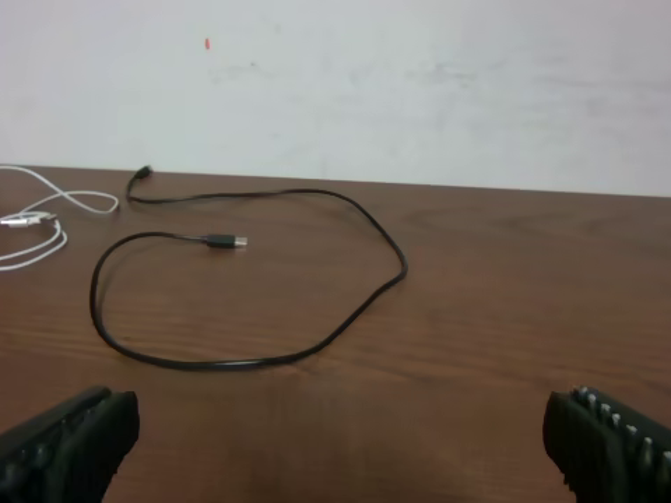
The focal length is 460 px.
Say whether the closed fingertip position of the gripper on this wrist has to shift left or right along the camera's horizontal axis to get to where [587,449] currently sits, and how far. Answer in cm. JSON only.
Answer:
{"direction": "right", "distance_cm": 4.7}

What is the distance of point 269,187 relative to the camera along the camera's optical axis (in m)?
0.595

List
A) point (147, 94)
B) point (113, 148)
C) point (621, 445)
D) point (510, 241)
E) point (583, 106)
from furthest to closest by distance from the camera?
point (113, 148) → point (147, 94) → point (583, 106) → point (510, 241) → point (621, 445)

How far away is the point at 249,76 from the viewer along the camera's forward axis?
0.561 meters

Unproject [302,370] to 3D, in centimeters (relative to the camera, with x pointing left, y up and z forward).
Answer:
(2.3, -8.5, 32.4)

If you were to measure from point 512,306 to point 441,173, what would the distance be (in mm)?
260

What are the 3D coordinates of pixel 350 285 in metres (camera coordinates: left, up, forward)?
(-0.013, -0.031, 0.413)

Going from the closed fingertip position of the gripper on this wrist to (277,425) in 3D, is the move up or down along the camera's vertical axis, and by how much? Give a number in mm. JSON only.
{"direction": "down", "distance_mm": 75}

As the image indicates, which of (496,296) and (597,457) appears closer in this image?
(597,457)

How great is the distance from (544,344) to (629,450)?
30.5 cm

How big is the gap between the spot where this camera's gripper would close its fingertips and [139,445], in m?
0.226

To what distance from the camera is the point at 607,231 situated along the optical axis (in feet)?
1.689

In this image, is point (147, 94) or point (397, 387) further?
point (147, 94)

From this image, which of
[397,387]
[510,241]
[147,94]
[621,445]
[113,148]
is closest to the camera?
[621,445]

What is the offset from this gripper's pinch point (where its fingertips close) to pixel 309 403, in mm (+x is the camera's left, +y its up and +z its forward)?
(18, -66, 205)

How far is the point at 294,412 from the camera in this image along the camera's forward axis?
0.293 meters

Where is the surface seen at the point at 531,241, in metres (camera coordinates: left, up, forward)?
(-0.215, 0.011, 0.492)

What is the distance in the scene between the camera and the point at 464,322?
0.374 metres

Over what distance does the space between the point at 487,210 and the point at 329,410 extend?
35.5 centimetres

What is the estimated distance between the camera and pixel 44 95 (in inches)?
23.39

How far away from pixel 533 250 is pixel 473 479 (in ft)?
0.939

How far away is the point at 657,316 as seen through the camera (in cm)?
38.5

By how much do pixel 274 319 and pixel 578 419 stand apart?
11.87 inches

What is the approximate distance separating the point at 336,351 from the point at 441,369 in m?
0.078

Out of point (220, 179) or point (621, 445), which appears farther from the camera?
point (220, 179)

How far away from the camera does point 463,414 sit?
295 millimetres

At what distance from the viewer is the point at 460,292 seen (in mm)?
408
